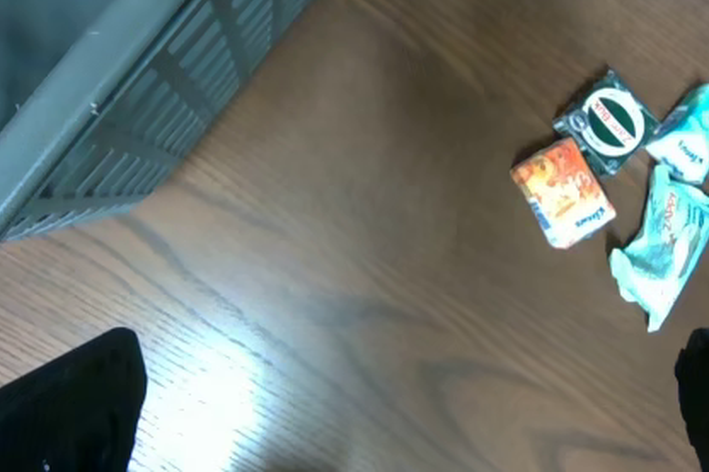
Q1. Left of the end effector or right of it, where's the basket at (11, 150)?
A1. Left!

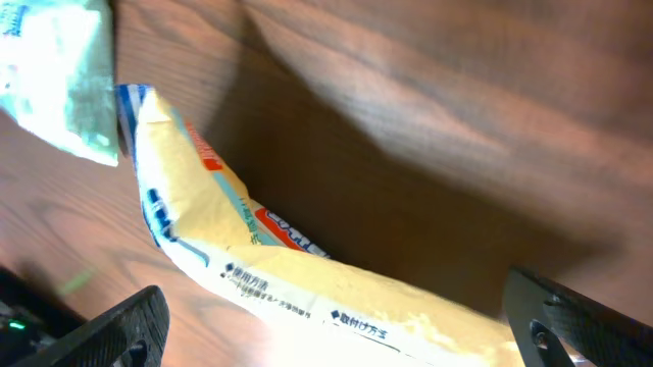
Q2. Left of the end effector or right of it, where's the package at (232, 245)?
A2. Left!

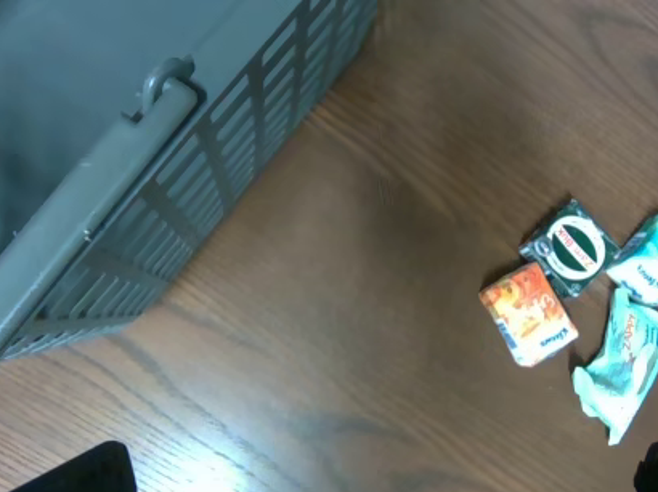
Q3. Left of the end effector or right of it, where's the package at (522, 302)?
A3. Right!

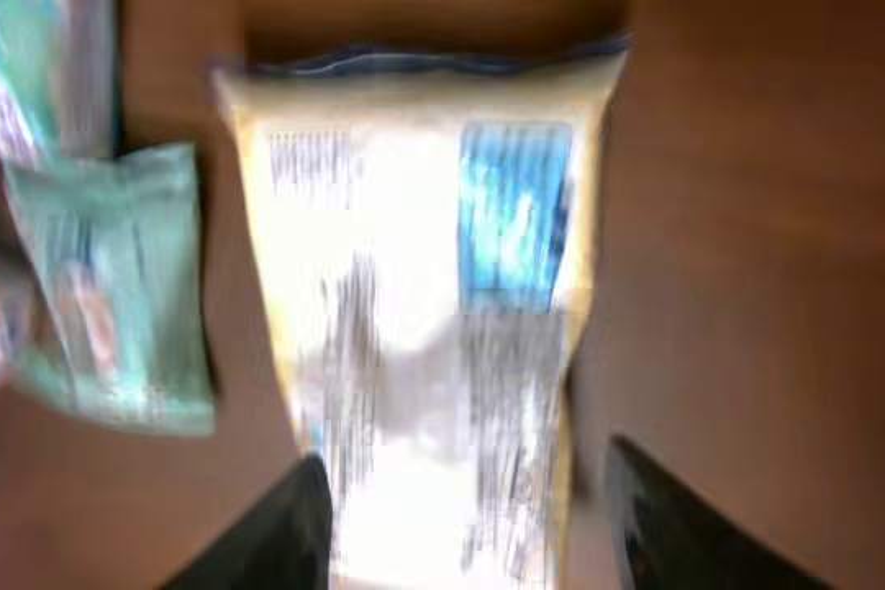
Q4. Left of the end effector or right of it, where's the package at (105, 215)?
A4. Left!

